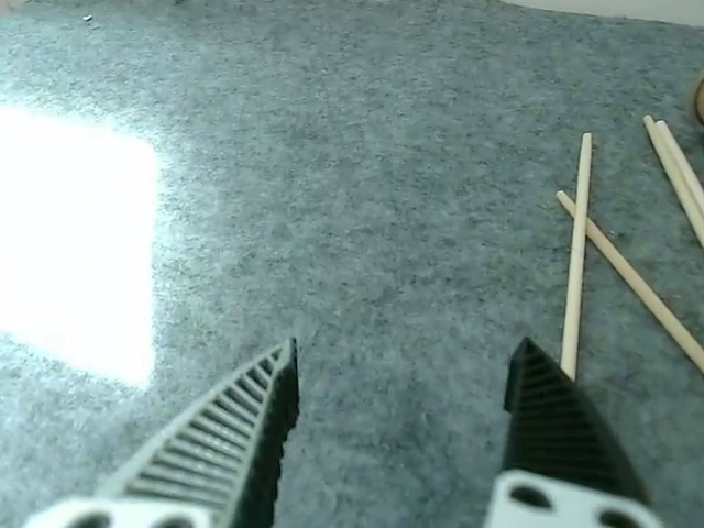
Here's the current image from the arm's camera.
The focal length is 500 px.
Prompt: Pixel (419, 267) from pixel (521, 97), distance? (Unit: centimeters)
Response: roughly 14.1 cm

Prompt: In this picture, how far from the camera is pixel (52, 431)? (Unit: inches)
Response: Approximately 7.2 in.

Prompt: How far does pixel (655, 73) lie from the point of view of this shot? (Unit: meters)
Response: Roughly 0.306 m.

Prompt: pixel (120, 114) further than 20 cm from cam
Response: yes

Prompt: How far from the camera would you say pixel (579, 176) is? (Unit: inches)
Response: 9.9 in, roughly.

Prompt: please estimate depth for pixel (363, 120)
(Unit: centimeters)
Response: Somewhere near 28.2 cm.

